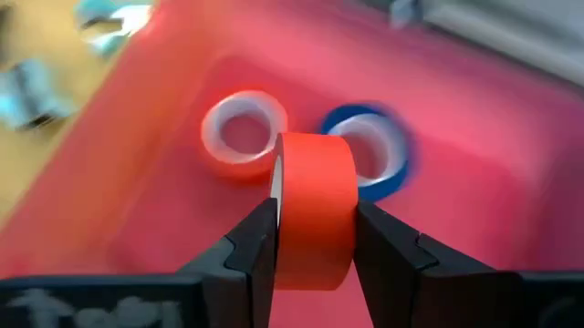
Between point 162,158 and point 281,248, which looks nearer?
point 281,248

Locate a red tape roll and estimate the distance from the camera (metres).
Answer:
(314, 205), 0.094 metres

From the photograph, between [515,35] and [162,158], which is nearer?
[162,158]

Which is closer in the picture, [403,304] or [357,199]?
[403,304]

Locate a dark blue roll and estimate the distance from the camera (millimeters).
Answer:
(370, 149), 193 millimeters

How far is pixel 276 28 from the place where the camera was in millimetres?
224

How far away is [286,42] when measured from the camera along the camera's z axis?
8.73 inches

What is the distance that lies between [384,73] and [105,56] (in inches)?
7.67

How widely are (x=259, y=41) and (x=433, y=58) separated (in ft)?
0.435

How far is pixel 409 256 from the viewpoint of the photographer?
6.3cm

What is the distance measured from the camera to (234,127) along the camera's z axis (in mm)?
193

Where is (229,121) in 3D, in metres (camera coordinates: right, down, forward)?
(-0.039, -0.027, 0.192)

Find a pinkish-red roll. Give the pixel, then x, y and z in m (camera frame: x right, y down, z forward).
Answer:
[243, 137], at (-0.031, -0.017, 0.192)

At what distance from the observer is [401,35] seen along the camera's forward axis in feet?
0.750

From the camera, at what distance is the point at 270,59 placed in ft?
0.712

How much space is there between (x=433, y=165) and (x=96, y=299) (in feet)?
0.700

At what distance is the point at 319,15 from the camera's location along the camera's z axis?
0.754 feet

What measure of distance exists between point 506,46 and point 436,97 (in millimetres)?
81

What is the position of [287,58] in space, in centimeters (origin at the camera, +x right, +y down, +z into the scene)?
(-0.2, -7.7, 21.8)

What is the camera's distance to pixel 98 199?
174 millimetres
